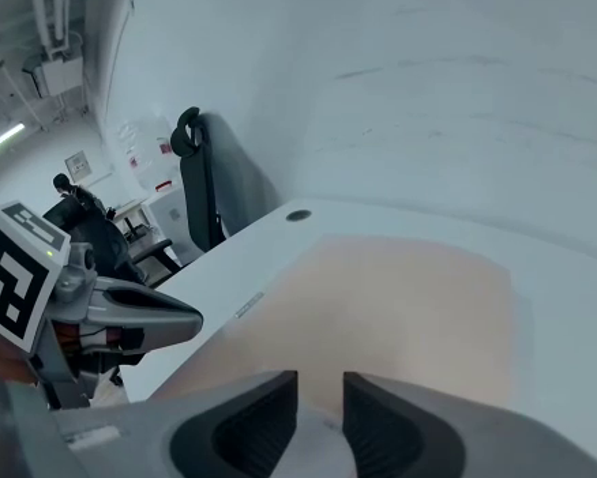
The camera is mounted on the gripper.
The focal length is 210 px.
Distance (the point at (387, 158), the point at (378, 78)) (cm) = 18.1
Distance (the point at (186, 243), the point at (289, 139)) (cm) = 98.3
Distance (the point at (181, 199), the point at (186, 149)) (cm) = 47.2
farther from camera (the point at (181, 199) vs the point at (186, 149)) = point at (181, 199)
depth order the point at (304, 200) vs the point at (186, 243) - farther = point at (186, 243)
the point at (378, 78) depth value (cm) = 37.1
distance from camera to the point at (387, 158) (cm) = 44.8
the point at (289, 139) depth from viewpoint (cm) = 61.3
